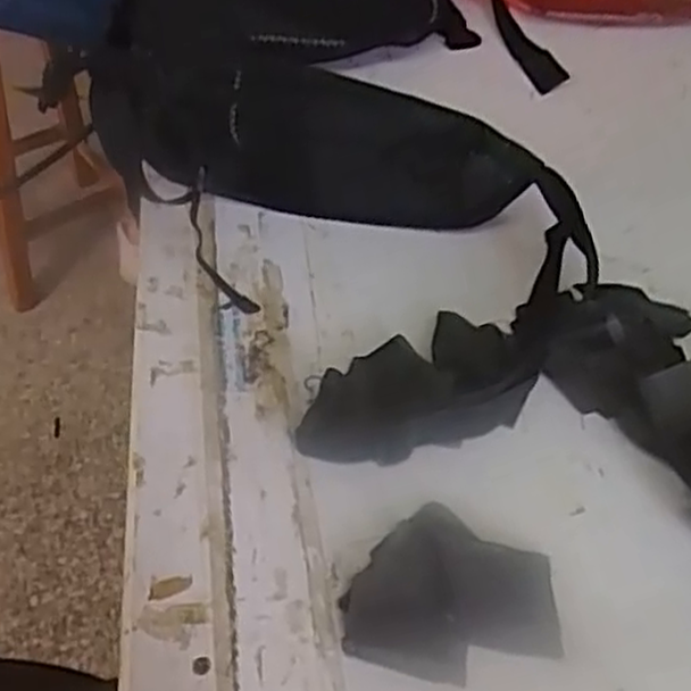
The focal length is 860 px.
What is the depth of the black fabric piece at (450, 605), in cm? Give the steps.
Edge pixels: (339, 599), (555, 599)
True size ≈ 10.0 cm
Size in pixels = 555 − 339 = 216 px
Distance = focal length × true size / size in pixels = 860 × 10.0 / 216 = 39.8 cm
